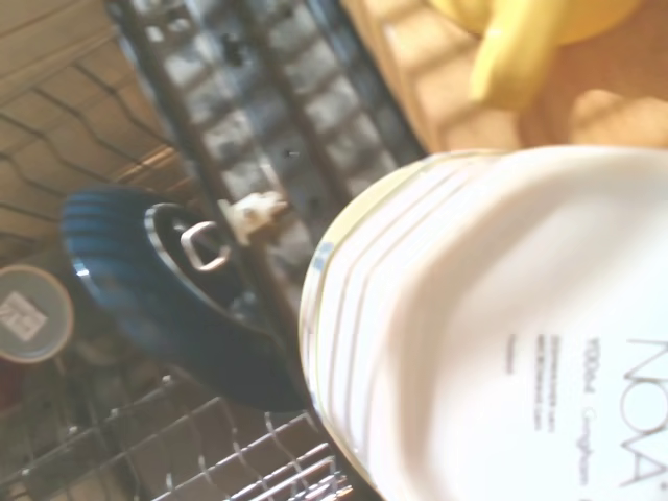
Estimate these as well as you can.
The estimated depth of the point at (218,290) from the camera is 0.40 m.
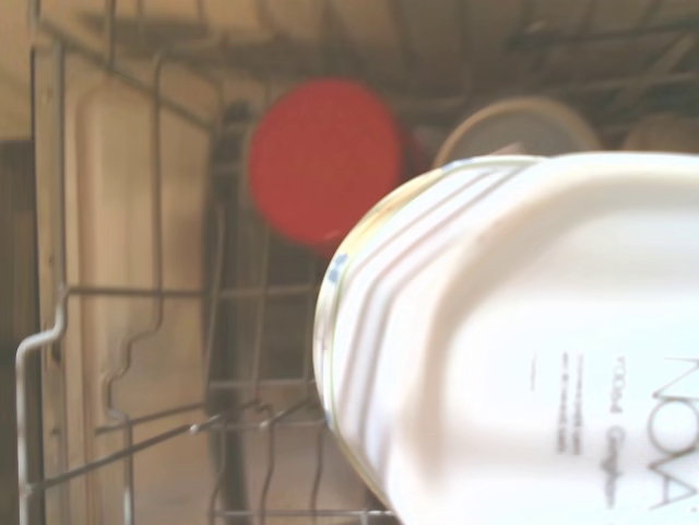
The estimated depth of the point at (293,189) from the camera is 0.32 m.
